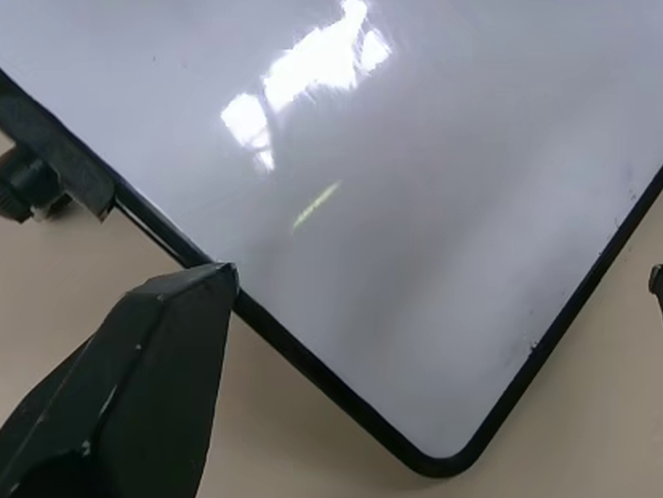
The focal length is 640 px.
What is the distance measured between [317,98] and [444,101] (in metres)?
0.034

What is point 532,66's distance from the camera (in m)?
0.171

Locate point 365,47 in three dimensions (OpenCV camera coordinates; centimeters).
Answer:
(0.9, -5.2, 16.0)

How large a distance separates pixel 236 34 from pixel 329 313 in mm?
70

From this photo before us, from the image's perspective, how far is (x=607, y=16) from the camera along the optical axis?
0.179 m

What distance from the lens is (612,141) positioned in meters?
0.172

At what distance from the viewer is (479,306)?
0.155 meters

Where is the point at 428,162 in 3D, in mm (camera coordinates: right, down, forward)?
(25, -22, 160)

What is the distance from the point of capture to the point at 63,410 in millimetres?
66

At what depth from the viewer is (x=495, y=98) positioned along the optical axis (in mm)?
167

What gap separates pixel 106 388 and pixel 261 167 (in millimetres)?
89

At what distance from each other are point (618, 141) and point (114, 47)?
13.4 cm

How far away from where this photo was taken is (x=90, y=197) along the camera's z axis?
13.7 centimetres

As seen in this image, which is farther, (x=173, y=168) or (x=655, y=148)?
(x=655, y=148)

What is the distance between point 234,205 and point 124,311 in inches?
2.80

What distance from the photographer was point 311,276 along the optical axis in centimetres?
14.8

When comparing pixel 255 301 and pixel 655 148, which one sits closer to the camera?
pixel 255 301

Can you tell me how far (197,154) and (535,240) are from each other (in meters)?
0.087

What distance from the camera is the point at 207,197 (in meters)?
0.146

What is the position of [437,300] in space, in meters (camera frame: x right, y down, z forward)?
(0.026, 0.013, 0.154)
